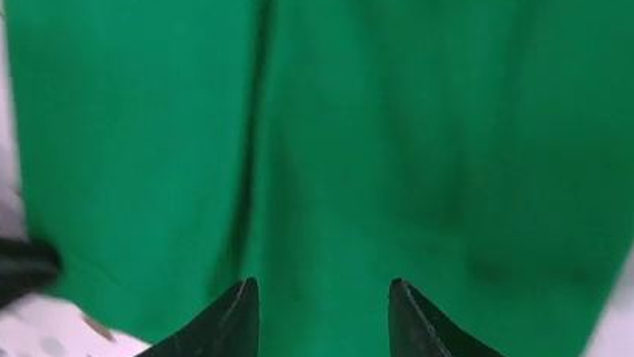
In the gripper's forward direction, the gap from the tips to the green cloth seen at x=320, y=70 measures 60 millimetres.
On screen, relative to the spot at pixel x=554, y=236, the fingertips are lower.
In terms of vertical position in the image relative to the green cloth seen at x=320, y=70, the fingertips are further down.
